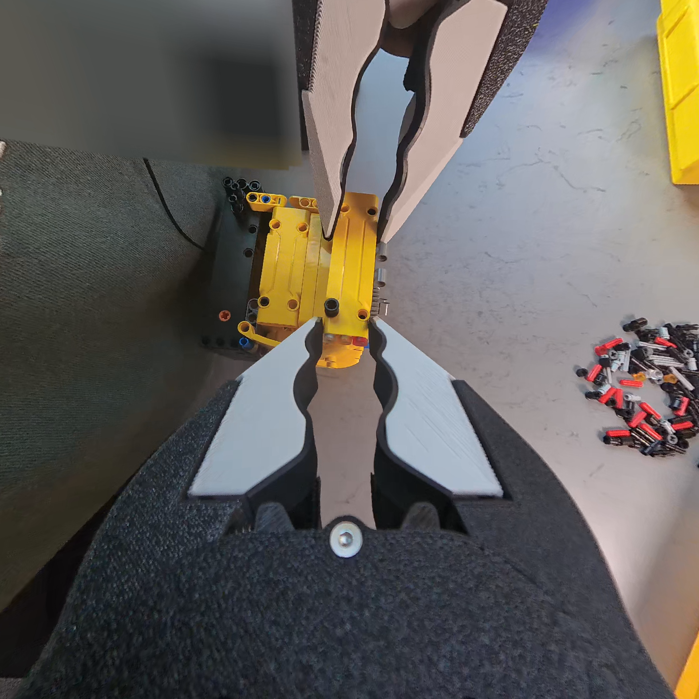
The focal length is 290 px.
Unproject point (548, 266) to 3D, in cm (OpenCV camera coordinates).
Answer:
(17.7, -7.4, 26.1)

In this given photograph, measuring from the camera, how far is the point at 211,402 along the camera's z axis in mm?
86

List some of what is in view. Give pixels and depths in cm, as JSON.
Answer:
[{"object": "yellow bin", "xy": [681, 91], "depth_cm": 25.4}, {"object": "black pin", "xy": [331, 305], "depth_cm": 14.8}, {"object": "model", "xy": [321, 272], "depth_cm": 16.9}, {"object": "garment", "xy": [94, 303], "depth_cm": 11.7}]

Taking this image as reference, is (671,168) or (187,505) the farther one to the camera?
(671,168)

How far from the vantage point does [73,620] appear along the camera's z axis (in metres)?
0.045

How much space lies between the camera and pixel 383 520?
21.7 cm

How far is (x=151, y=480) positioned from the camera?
0.065 m

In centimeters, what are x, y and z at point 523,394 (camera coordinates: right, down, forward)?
(14.3, 3.7, 24.1)

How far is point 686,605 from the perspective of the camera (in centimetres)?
21.5

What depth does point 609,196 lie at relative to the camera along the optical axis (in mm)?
275

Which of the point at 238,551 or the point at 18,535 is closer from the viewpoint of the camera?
the point at 238,551

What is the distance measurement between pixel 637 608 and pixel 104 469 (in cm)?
35.9

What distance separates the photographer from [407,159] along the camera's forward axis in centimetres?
13.7

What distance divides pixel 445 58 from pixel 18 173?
0.513 ft

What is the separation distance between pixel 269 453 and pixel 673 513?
32.7 cm

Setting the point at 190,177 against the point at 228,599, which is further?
the point at 190,177

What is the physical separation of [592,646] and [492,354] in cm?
22.6

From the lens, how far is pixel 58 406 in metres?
0.111
